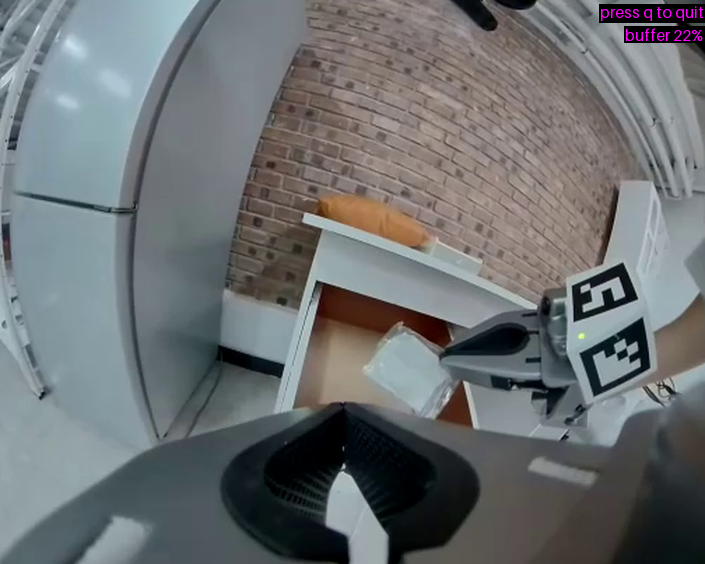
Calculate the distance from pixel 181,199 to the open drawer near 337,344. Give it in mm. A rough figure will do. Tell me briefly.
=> Roughly 473 mm.
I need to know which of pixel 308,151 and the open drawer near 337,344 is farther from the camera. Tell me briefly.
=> I think pixel 308,151.
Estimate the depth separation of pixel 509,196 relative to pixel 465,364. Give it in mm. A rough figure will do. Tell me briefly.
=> Something like 696 mm.
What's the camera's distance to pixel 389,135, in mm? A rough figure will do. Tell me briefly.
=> The camera is 769 mm from pixel 389,135.
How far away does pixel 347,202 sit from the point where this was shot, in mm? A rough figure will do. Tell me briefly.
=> I'd say 665 mm.
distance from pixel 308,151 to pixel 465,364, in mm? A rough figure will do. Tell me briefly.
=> About 869 mm apart.
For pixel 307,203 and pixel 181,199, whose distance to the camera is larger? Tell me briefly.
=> Pixel 307,203 is farther.
